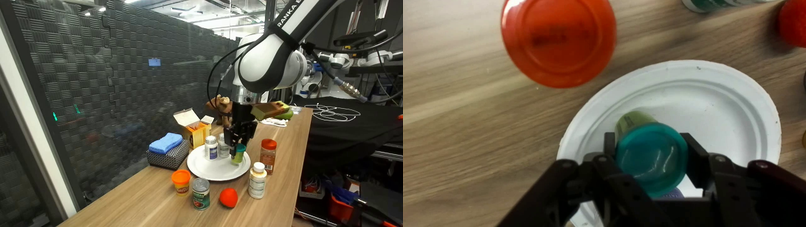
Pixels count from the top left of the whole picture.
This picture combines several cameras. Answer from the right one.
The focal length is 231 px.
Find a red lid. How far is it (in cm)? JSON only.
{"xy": [558, 41], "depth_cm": 8.9}
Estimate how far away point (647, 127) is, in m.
0.149
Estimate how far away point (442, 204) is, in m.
0.231
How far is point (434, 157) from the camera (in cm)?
21.3
